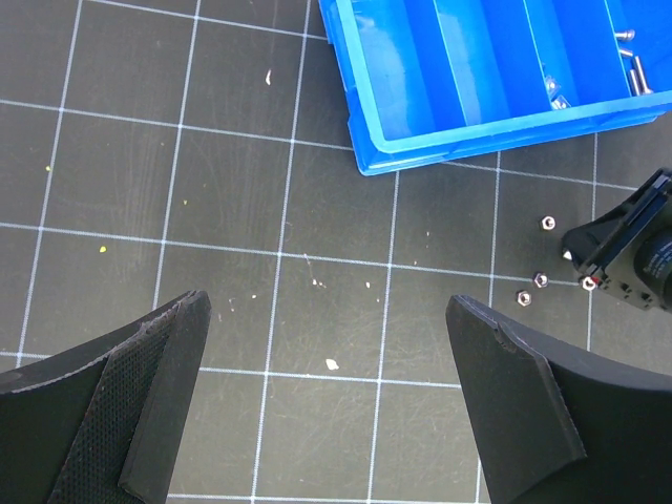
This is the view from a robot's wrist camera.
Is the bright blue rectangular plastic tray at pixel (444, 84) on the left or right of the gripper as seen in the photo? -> right
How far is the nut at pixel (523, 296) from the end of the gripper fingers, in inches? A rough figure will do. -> 13
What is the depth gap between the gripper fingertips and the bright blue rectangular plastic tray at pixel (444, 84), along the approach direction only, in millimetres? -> 272
